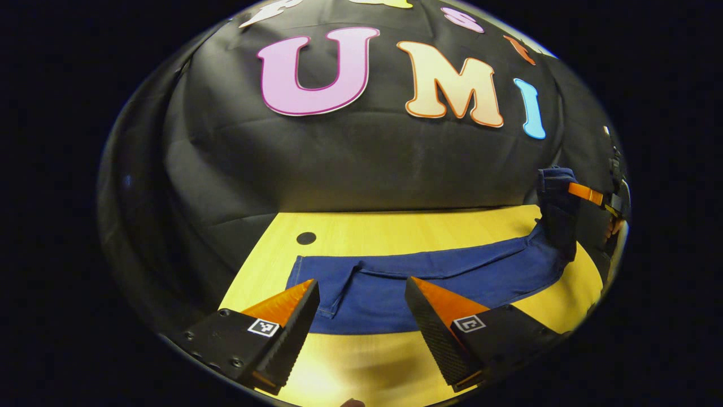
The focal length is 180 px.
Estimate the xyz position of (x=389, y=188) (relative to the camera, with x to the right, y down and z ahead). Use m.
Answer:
(0.080, -0.058, 0.500)

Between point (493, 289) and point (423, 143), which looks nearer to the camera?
point (493, 289)

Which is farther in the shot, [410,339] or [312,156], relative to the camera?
[312,156]

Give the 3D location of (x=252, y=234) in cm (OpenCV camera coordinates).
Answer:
(-35.3, 10.4, 51.0)

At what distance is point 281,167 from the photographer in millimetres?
440

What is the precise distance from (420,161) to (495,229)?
35.1 cm

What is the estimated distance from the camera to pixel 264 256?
1.257 ft

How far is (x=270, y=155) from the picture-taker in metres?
0.41

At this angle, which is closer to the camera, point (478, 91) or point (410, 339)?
point (410, 339)

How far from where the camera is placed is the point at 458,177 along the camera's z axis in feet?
1.58

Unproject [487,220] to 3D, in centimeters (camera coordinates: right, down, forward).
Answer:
(42.5, 5.3, 50.0)

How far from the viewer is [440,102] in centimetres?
35.1

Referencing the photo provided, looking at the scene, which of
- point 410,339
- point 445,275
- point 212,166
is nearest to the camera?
point 410,339

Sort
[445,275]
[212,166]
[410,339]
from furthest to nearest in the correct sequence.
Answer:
[212,166]
[445,275]
[410,339]

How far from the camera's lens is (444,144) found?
42.2cm

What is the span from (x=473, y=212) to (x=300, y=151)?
59.1 centimetres

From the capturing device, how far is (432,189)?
506 millimetres

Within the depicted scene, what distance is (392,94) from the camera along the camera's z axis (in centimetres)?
34.2

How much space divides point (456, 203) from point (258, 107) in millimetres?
664

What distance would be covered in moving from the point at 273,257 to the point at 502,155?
2.472 feet

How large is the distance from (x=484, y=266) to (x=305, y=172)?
49.7 centimetres

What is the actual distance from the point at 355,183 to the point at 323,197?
0.340ft

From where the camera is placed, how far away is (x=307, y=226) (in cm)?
49.5
